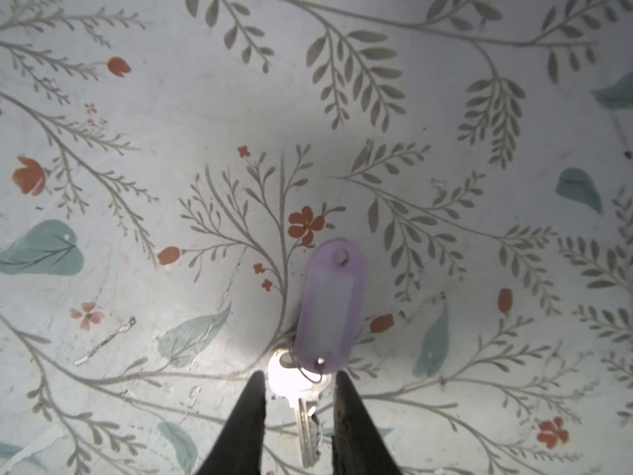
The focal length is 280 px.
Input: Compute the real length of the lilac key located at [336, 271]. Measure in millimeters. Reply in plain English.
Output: Roughly 48 millimetres at its longest.
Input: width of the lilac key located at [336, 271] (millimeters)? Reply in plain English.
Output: Around 23 millimetres, I'd say.
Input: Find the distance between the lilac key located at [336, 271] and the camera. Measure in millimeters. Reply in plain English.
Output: Estimated at 106 millimetres.
